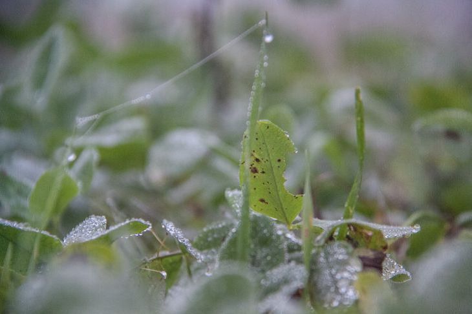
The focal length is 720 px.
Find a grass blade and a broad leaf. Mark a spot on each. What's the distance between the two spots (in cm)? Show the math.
Grass blade: at (246, 153), depth ~ 14.0 cm
Broad leaf: at (269, 174), depth ~ 14.8 cm
Difference in the image plane ~ 0.6 cm
Depth difference = 14.8 - 14.0 = 0.8 cm
Straight-line distance = sqrt(difference in the image plane**2 + depth difference**2) = sqrt(0.6**2 + 0.8**2) = 1.0 cm
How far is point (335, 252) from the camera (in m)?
0.136
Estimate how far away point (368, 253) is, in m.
0.148
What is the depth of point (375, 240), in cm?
14.9
